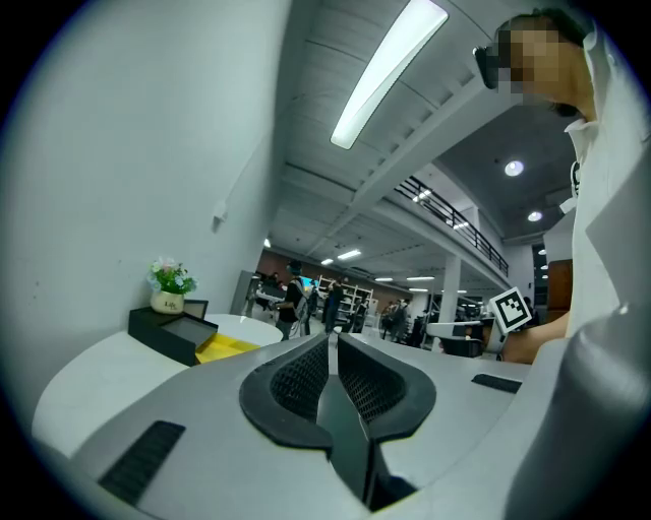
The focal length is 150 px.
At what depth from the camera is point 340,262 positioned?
460.5 cm

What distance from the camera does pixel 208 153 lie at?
18.43 inches

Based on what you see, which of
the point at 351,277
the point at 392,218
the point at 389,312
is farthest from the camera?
the point at 351,277

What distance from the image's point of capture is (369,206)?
2126mm

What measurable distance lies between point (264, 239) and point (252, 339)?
2.251 m

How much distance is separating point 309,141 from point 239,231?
1.283m

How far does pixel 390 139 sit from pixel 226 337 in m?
1.966

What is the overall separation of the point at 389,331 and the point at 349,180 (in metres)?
3.486

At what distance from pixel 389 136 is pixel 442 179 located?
2.367 m

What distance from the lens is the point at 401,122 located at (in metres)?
1.040

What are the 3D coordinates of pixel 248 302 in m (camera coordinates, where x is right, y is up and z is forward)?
(-1.222, -0.643, 2.094)

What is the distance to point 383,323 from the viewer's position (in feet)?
11.436

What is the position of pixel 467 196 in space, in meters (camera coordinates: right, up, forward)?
(3.207, 1.479, 2.759)

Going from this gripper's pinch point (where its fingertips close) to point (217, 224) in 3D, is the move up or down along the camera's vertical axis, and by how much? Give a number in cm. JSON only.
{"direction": "up", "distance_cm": 26.3}

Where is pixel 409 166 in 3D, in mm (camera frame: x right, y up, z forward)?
(760, 905, 1261)

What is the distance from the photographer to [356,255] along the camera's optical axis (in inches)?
169.87

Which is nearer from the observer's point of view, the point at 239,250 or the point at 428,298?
the point at 239,250

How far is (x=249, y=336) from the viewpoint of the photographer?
0.676 metres

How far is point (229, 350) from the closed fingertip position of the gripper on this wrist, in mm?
608

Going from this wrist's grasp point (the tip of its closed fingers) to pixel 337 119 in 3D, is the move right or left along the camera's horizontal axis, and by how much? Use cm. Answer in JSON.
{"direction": "right", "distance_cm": 5.5}

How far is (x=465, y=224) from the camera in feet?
10.653

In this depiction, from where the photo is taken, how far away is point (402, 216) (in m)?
2.340

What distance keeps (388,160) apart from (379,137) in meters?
0.271

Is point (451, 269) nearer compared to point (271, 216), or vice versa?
point (271, 216)

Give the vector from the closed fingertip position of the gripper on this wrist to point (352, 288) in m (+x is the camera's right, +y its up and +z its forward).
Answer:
(0.618, -0.804, 4.236)

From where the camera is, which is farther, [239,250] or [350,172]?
[350,172]

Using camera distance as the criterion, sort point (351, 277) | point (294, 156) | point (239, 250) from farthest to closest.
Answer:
point (351, 277) > point (294, 156) > point (239, 250)
